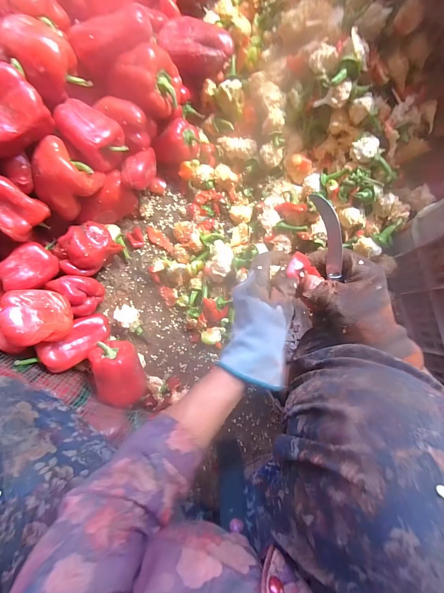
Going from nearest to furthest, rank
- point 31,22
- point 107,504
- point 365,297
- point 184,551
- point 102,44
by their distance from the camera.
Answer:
point 184,551 < point 107,504 < point 365,297 < point 31,22 < point 102,44

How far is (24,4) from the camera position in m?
0.328

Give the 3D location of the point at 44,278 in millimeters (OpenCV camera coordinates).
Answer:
(-273, -27, 423)

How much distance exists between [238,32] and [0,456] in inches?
23.81

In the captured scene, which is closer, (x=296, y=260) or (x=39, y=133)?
(x=296, y=260)

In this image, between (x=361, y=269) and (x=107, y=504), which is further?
(x=361, y=269)

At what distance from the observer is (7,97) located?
0.311m

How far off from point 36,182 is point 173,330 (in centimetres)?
31.1

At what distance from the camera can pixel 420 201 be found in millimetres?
431

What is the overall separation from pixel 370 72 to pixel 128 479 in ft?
1.827

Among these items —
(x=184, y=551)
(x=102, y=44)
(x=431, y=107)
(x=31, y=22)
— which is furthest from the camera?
(x=431, y=107)

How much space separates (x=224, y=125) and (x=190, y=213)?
0.156 meters

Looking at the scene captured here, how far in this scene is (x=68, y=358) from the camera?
1.443 feet

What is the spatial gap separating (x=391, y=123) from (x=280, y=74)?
177 mm

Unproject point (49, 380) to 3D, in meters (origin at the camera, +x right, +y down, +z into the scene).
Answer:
(-0.269, 0.131, 0.427)

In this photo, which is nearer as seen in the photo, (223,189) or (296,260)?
(296,260)

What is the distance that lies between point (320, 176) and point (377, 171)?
9.1 centimetres

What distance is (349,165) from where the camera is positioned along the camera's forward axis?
1.364 feet

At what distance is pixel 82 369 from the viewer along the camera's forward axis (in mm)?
488

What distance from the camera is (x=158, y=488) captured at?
223mm

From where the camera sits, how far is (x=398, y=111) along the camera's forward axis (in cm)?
38.9

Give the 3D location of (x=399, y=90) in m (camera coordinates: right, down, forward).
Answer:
(0.256, -0.297, 0.395)

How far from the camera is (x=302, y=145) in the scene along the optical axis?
0.448 meters
